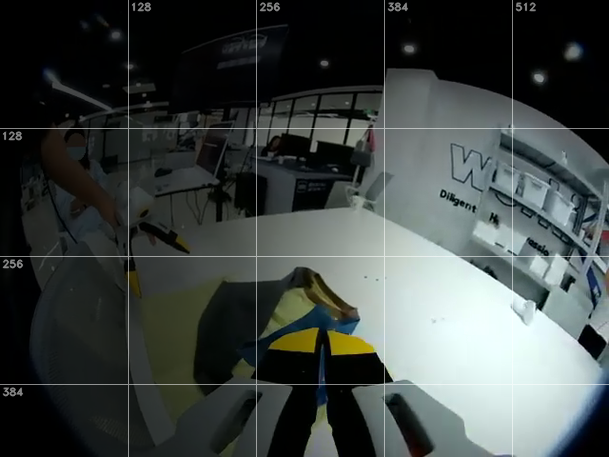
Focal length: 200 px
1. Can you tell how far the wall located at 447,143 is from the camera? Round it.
Roughly 6ft.
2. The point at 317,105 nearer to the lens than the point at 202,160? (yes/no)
No.
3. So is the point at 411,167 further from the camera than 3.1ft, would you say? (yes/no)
Yes.
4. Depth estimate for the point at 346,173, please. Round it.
Roughly 9ft.
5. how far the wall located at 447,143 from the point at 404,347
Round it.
Roughly 9ft.
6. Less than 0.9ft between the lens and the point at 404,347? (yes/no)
No.
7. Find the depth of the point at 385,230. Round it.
Roughly 3ft.
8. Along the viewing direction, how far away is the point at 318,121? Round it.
Roughly 13ft.
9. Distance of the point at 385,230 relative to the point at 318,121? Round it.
Roughly 13ft.
